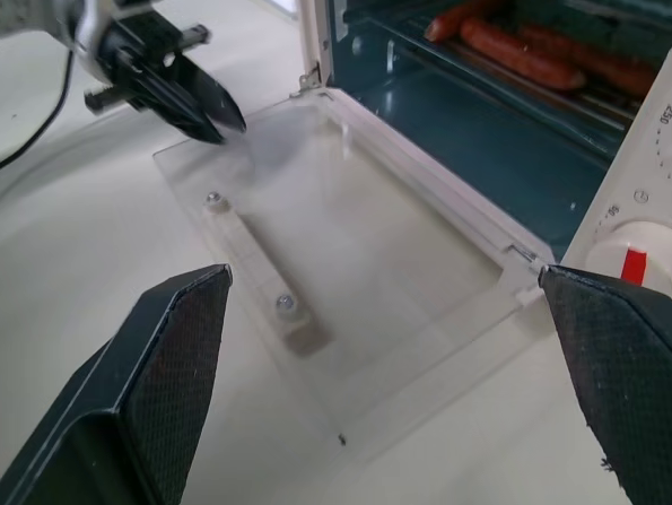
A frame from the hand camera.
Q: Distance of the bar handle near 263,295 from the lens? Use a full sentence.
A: Relative to the camera, the bar handle near 263,295 sits at a depth of 28.4 centimeters.
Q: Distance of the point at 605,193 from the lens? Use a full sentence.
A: Relative to the camera, the point at 605,193 sits at a depth of 18.3 centimeters.
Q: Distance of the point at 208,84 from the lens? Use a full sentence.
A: Relative to the camera, the point at 208,84 sits at a depth of 34.1 centimeters.
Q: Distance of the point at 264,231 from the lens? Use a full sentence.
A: Relative to the camera, the point at 264,231 sits at a depth of 32.0 centimeters.
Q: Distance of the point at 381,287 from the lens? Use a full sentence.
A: Relative to the camera, the point at 381,287 sits at a depth of 28.6 centimeters.
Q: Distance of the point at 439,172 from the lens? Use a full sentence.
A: Relative to the camera, the point at 439,172 sits at a depth of 31.1 centimeters.
